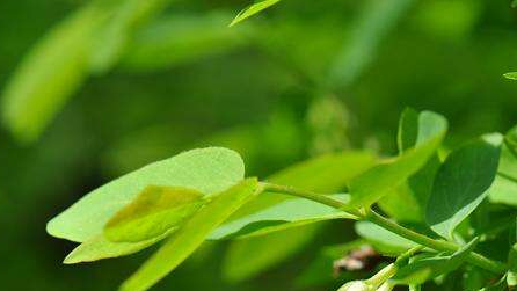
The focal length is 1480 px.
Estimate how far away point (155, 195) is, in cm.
25.2
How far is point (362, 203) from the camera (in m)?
0.268
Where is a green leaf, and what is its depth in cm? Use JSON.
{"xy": [158, 173], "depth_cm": 26.9}
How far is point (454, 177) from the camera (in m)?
0.294
